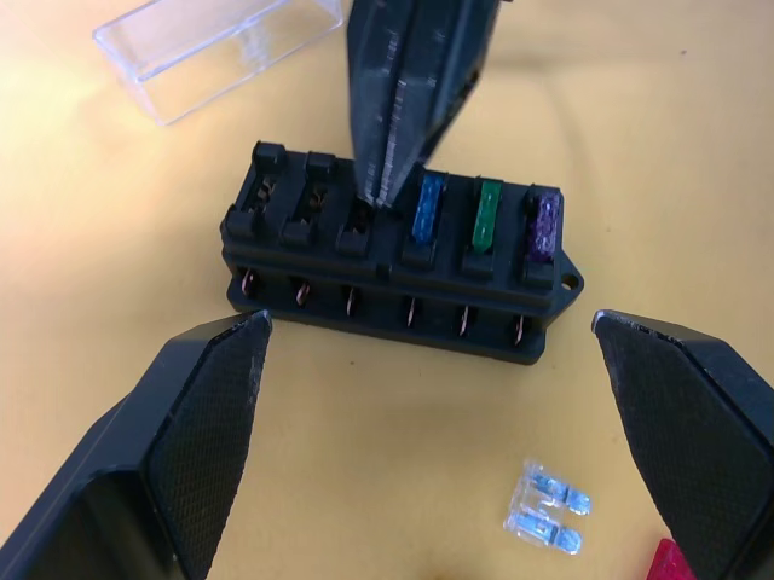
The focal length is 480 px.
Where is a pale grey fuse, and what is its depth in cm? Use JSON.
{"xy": [548, 508], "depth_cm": 11.8}
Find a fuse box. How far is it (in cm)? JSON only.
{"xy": [399, 260], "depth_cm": 12.4}
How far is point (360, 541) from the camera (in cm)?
11.7
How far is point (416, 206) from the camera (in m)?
0.129
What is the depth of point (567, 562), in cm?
11.3
